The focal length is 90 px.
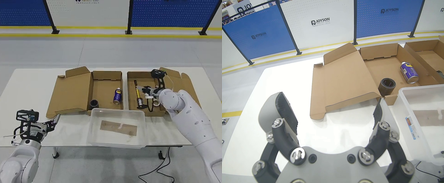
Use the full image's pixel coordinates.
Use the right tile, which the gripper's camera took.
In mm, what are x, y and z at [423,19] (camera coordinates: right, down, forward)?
(2081, -1673, 1945)

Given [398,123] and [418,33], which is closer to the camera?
[398,123]

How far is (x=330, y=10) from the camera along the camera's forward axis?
1.824 metres

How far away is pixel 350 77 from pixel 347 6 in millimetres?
2158

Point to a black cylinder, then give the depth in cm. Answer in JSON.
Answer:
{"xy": [387, 86], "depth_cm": 34.4}

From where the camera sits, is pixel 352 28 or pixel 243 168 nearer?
pixel 243 168

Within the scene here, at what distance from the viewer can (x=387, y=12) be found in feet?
6.151

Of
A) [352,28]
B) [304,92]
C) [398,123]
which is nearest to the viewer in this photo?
[398,123]

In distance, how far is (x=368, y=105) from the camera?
14.17 inches

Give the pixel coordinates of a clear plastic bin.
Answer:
[405,95]

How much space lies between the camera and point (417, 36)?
2.158 meters

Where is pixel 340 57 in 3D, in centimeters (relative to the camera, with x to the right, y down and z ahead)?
(4.4, -19.0, 51.8)

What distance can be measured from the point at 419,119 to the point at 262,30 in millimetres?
2953

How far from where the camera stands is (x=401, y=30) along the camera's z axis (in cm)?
216.7

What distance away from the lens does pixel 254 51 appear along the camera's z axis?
2.352 m

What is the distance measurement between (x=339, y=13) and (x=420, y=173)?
8.130 feet

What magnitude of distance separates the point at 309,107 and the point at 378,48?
0.464 metres

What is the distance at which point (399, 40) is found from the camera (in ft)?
6.969

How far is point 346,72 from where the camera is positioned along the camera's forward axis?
431mm

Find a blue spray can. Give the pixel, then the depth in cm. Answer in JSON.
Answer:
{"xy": [409, 72], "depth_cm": 38.2}
